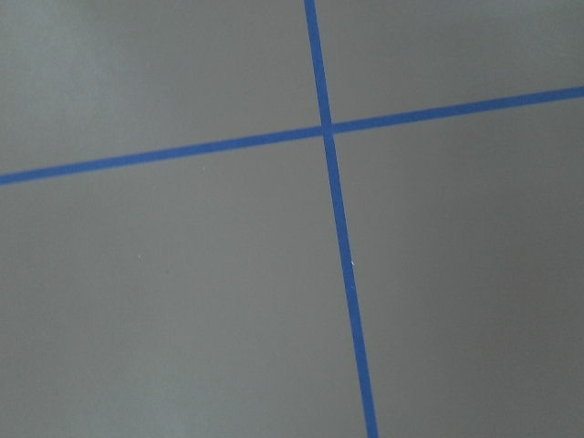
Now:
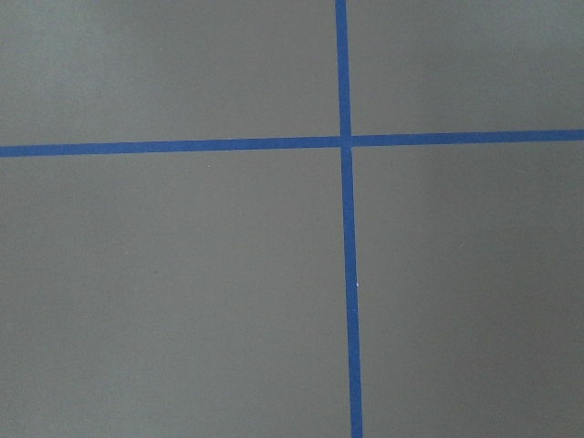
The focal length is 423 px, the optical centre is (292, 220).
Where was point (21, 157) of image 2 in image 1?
[35, 179]
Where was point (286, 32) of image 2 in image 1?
[260, 33]
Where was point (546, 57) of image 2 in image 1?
[513, 25]
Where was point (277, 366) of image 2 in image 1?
[286, 344]
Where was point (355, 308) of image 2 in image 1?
[352, 285]
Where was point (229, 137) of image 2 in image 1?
[219, 139]
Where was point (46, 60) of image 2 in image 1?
[46, 88]
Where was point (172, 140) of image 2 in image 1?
[168, 148]
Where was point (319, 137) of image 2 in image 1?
[302, 129]
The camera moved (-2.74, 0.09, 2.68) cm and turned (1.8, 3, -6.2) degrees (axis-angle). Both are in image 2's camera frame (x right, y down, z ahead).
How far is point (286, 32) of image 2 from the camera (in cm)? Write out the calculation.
Match in image 1: (260, 33)
Lens distortion: small
Without the rotation = (260, 33) rotated by (-1.8, -3, 6.2) degrees = (258, 44)
Shift in x = 258 - 286 = -28 px
Pixels from centre = 258 - 292 = -34 px
Depth = (focal length * move right - pixels from centre * move ahead) / shift = (423 * (-2.74) - (-34) * 2.68) / (-28) = (-1159.02 - (-91.12)) / (-28) = -1067.9 / (-28) = 38.1 cm
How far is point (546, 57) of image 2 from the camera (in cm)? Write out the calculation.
Match in image 1: (513, 25)
Lens distortion: small
Without the rotation = (513, 25) rotated by (-1.8, -3, 6.2) degrees = (501, 68)
Shift in x = 501 - 546 = -45 px
Pixels from centre = 501 - 292 = 209 px
Depth = (focal length * move right - pixels from centre * move ahead) / shift = (423 * (-2.74) - 209 * 2.68) / (-45) = (-1159.02 - 560.12) / (-45) = -1719.14 / (-45) = 38.2 cm
